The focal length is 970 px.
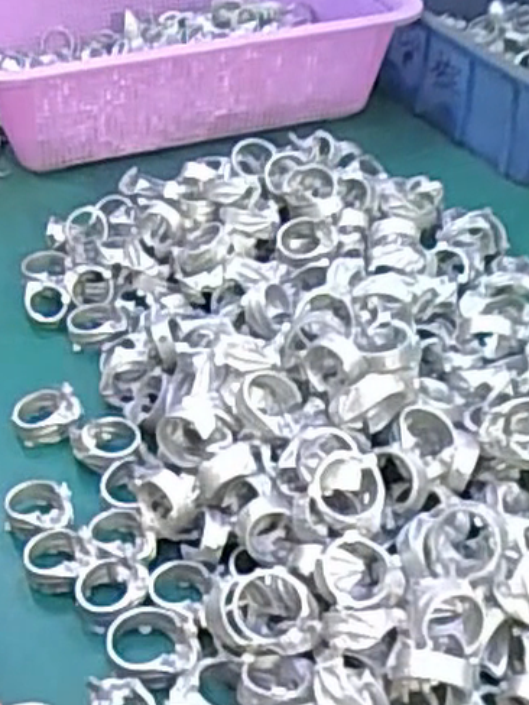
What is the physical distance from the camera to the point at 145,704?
1.034 ft

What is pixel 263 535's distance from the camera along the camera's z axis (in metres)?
0.353

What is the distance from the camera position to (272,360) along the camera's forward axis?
37.7 centimetres

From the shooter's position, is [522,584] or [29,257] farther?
[29,257]

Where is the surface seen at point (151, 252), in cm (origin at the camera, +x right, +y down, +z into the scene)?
(-5.7, -5.1, 48.4)

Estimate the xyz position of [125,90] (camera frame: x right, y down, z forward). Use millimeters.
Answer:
(-93, -176, 637)

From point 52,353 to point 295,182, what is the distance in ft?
0.500

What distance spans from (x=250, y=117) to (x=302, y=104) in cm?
3.8

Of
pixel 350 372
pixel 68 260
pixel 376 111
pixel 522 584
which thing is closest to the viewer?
pixel 522 584

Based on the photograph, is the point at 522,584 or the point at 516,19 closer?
the point at 522,584

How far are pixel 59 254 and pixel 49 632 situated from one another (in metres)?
0.225

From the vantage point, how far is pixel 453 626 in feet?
1.042

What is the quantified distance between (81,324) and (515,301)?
0.212 m

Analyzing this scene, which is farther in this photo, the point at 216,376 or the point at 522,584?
the point at 216,376

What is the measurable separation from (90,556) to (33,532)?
1.18 inches

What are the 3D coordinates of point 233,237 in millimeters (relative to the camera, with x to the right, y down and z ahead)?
(-16, -57, 475)

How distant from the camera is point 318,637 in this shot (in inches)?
12.50

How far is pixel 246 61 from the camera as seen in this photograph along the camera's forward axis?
0.627 m

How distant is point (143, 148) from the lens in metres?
0.633

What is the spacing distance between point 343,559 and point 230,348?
9.4cm

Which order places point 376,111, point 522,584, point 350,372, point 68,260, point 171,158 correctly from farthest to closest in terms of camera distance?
point 376,111
point 171,158
point 68,260
point 350,372
point 522,584

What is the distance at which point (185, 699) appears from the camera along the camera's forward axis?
0.308 meters

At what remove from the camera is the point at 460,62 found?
0.621 m
